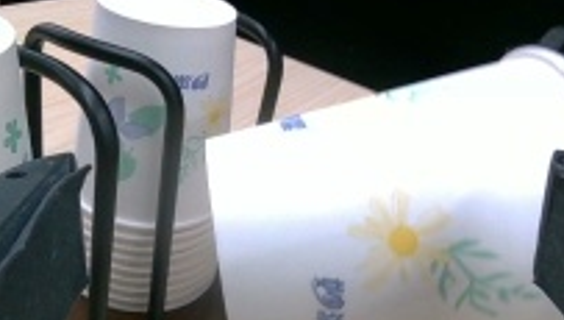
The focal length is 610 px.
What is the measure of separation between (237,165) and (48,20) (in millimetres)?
507

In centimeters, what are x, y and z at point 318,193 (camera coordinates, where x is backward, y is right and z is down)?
(-12.1, 0.7, 0.7)

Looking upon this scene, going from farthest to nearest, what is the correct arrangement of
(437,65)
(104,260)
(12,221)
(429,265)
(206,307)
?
(437,65), (206,307), (104,260), (429,265), (12,221)

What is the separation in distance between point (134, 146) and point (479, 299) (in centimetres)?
14.1

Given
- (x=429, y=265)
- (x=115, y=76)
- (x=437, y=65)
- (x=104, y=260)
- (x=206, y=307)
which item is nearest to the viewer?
(x=429, y=265)

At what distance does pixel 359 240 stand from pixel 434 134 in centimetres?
2.7

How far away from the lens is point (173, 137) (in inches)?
7.99

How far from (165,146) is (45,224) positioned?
13.5cm

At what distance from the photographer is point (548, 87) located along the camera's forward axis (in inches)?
4.99

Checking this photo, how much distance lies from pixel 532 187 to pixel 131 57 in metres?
0.127

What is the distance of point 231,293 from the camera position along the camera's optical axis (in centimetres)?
12.1

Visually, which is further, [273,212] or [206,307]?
[206,307]

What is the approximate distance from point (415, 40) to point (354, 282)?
106.3 centimetres

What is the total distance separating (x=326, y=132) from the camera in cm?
12.9

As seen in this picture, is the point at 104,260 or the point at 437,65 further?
the point at 437,65

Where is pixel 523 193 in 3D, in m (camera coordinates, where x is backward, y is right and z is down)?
(-0.117, 0.046, 0.006)

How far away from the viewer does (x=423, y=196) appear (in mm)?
119

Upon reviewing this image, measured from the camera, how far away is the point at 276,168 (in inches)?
4.90

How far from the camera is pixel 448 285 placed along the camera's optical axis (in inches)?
4.68

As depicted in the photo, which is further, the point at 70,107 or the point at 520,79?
the point at 70,107

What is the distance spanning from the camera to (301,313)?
0.399 ft

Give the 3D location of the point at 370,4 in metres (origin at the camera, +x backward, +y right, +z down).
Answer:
(-1.150, 0.167, -0.296)

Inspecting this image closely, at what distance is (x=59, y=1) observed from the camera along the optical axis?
2.032 feet
